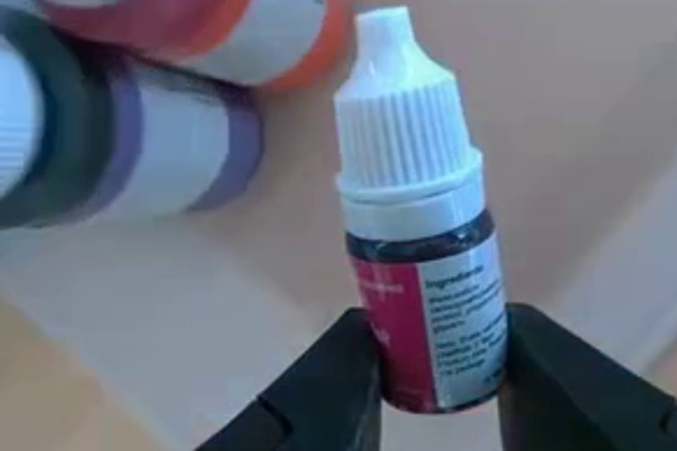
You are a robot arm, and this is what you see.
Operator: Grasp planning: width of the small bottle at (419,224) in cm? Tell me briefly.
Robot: Measured across, the small bottle at (419,224) comes to 1.6 cm.
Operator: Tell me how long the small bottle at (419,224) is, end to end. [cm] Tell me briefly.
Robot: The longest measurement of the small bottle at (419,224) is around 4.7 cm.
